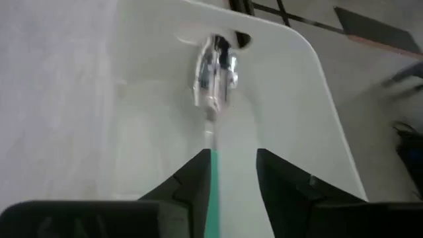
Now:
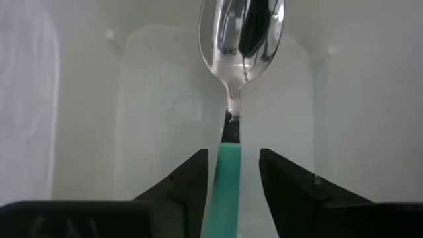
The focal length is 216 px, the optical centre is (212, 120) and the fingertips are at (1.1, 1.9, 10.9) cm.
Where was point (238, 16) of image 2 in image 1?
[209, 64]
